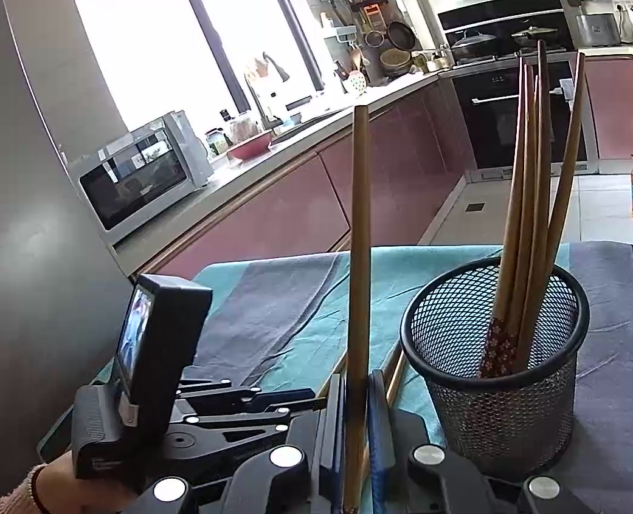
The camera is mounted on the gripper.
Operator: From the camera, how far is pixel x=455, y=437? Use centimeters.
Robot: 16.5 centimeters
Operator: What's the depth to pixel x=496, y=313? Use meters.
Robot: 0.168 meters
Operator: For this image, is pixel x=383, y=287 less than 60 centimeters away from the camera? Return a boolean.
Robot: true
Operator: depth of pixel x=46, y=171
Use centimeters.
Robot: 52.7 centimeters
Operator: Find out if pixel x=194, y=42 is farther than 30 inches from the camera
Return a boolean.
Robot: true
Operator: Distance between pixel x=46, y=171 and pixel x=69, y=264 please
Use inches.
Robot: 6.8 inches
